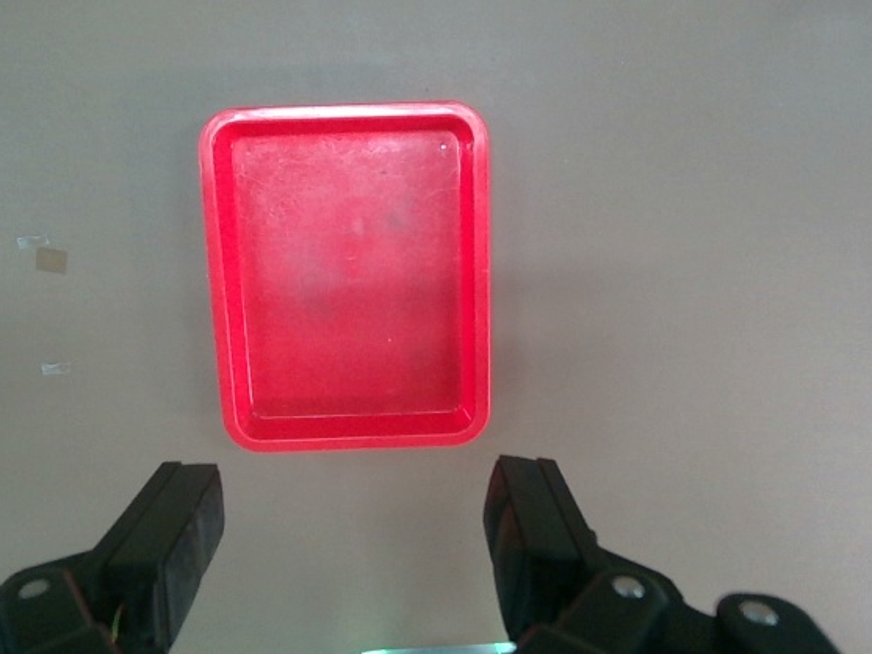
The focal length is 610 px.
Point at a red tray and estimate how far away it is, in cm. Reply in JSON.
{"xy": [348, 212], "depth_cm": 59.0}
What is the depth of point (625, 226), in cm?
59.5
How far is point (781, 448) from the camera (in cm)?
64.1
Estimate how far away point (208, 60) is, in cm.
56.3
